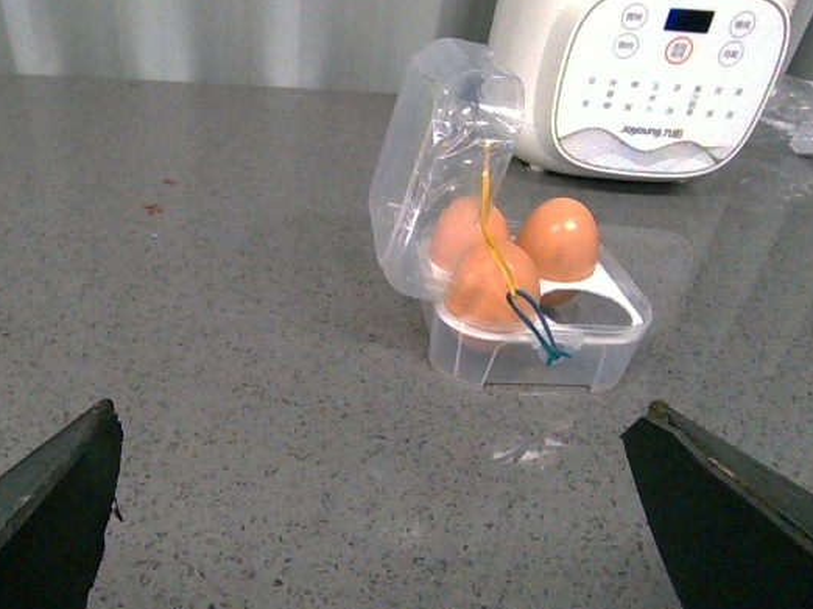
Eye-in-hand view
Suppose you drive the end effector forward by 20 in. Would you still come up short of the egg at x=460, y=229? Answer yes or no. no
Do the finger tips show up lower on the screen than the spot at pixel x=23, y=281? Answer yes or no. Yes.
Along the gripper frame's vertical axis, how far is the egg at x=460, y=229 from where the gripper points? Move 4.1 cm down.
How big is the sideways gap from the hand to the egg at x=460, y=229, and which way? Approximately 5.3 cm to the right.
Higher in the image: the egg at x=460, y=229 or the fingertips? In the image, the egg at x=460, y=229 appears higher than the fingertips.
